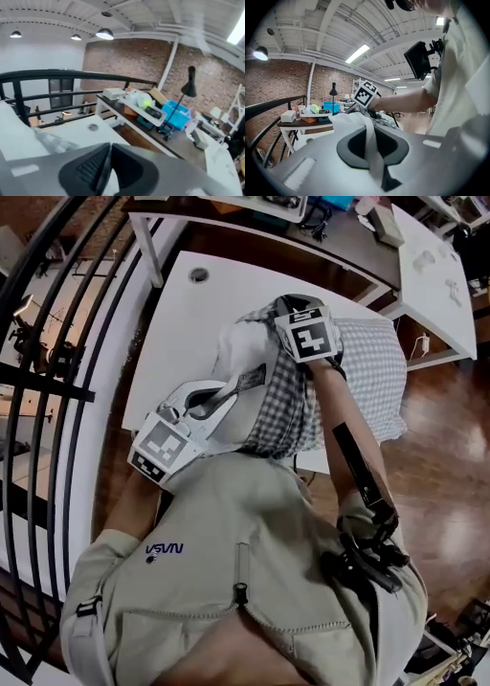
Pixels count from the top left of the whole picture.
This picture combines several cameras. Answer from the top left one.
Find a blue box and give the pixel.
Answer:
(174,115)

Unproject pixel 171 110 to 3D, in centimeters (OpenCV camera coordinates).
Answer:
(48.7, 11.8, 75.7)

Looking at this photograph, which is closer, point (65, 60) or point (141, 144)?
point (141, 144)

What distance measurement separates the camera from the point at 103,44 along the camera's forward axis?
4.167 m

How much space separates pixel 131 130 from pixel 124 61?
2.819 metres

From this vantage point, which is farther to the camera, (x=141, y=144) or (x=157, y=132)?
(x=141, y=144)

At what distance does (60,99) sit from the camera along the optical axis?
15.833 ft

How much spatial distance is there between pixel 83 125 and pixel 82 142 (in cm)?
11.5

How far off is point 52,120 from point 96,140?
4.560 metres

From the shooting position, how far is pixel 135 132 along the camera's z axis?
1.624 meters

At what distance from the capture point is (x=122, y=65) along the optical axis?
11.439 feet

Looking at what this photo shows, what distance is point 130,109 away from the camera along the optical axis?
67.2cm

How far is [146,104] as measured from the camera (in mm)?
631

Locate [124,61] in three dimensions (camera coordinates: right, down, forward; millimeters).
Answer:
(104, -1545, 3403)

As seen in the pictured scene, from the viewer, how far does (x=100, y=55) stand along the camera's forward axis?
172.47 inches

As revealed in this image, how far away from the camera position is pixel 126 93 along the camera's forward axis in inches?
29.83

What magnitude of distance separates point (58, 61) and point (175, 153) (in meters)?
6.555

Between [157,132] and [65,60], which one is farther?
[65,60]
